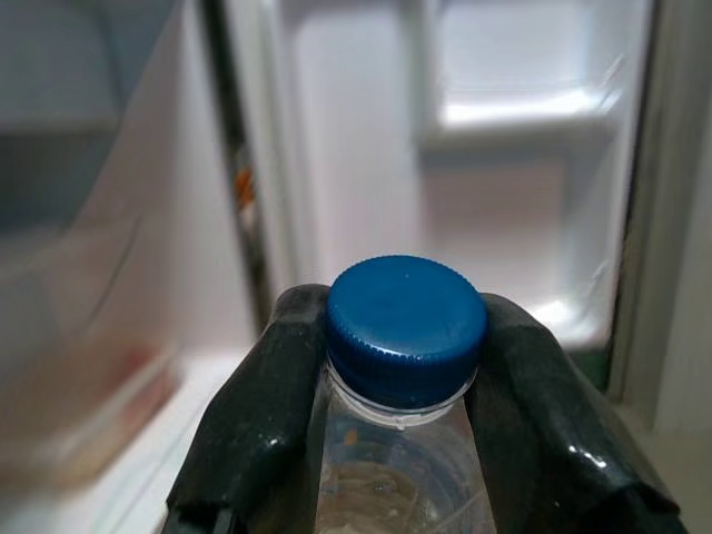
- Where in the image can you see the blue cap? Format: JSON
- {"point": [406, 327]}
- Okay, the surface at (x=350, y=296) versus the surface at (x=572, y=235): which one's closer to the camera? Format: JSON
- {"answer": "surface at (x=350, y=296)"}
